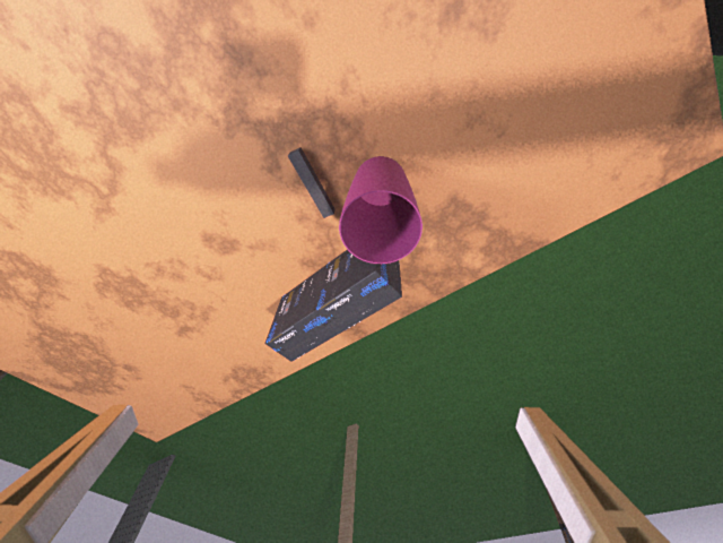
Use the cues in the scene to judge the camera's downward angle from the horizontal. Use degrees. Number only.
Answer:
53
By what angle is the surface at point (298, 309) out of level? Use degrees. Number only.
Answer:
90
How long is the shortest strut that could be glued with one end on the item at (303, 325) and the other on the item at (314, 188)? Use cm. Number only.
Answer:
5
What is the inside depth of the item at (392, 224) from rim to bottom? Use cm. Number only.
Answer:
10
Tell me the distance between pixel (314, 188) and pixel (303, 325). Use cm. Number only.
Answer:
15
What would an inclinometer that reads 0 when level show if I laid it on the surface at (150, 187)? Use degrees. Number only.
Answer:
0
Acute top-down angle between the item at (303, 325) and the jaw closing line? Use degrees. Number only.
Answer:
41
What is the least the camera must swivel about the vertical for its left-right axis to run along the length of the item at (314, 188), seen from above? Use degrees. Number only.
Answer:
65
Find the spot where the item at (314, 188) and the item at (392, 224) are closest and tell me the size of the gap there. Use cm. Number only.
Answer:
3
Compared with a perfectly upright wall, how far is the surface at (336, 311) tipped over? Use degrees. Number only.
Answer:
90
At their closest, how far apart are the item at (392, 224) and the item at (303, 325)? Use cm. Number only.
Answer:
2
